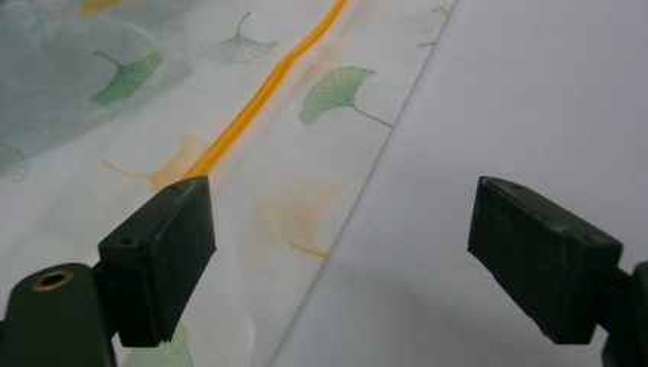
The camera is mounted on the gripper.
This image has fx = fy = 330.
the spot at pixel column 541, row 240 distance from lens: 7.1 cm
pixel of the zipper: column 260, row 98
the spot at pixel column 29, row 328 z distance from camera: 5.2 cm
